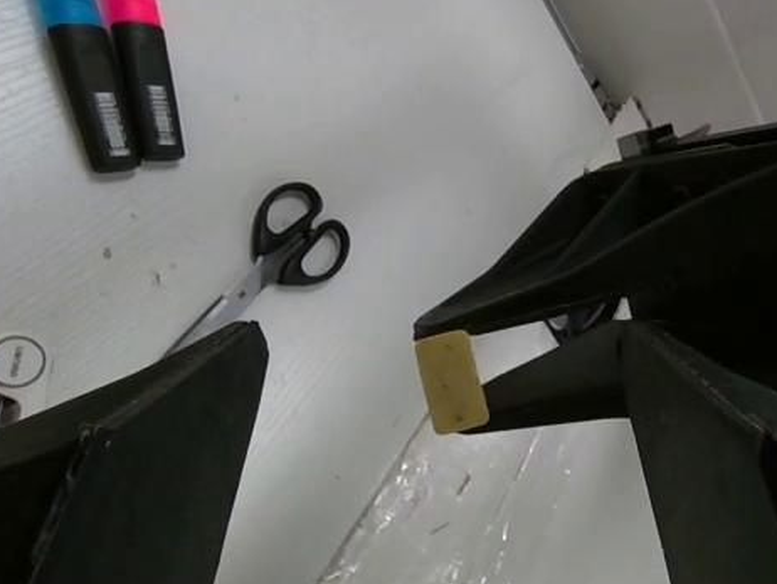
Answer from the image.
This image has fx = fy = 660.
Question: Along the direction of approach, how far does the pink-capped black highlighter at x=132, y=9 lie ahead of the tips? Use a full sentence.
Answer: In the gripper's forward direction, the gap from the tips to the pink-capped black highlighter at x=132, y=9 measures 24.0 cm.

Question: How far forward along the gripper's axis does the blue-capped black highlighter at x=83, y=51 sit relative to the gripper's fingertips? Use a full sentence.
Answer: Along where the gripper points, the separation between its tips and the blue-capped black highlighter at x=83, y=51 is 20.3 cm.

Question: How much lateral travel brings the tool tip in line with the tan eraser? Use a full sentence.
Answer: The left/right gap between the gripper fingers and the tan eraser measures 0.3 cm to the right.

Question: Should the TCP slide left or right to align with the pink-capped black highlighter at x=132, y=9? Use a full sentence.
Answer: Relative to the gripper, the pink-capped black highlighter at x=132, y=9 is on the left.

